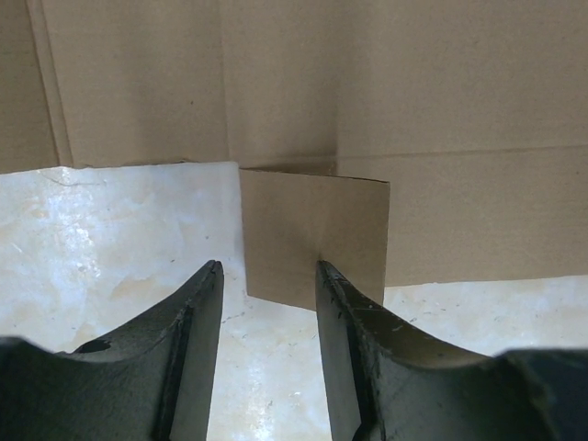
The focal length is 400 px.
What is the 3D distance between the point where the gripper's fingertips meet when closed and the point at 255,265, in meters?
0.019

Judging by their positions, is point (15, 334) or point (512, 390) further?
point (15, 334)

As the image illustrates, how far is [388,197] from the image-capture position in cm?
15.8

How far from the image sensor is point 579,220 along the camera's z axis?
0.593 feet

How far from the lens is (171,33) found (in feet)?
0.452

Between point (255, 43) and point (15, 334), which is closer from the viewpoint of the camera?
point (255, 43)

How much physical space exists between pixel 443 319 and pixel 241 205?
0.110 metres

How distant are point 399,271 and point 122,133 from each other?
0.129 metres

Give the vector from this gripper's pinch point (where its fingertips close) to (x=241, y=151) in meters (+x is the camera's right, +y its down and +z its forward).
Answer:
(-0.011, -0.047, 0.006)

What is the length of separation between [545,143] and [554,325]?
3.61 inches

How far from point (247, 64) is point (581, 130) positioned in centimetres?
13.5

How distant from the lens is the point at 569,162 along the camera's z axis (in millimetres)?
170

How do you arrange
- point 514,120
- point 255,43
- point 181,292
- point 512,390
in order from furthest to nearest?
point 514,120
point 255,43
point 181,292
point 512,390

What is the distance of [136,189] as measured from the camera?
15.5 cm

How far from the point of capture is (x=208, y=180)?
15.7cm

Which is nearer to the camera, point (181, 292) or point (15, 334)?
point (181, 292)

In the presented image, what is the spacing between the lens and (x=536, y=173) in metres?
0.171

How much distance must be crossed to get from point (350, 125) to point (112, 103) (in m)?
0.090

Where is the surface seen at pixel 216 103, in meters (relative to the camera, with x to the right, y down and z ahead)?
(-0.030, -0.044, 0.148)

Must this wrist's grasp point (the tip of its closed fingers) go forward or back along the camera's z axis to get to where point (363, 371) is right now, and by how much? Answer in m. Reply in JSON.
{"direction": "back", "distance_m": 0.077}

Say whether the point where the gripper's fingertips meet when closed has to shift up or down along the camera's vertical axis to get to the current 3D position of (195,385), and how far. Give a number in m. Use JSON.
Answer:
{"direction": "down", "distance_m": 0.020}

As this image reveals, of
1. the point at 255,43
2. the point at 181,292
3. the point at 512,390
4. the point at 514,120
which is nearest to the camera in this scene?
the point at 512,390

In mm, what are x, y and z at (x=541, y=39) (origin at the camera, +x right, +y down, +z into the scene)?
(92, -68, 153)

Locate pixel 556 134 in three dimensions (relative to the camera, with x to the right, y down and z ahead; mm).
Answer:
(105, -35, 166)

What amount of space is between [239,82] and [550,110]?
12.3 cm

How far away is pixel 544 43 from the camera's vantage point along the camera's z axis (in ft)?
0.503

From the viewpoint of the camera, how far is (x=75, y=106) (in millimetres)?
141
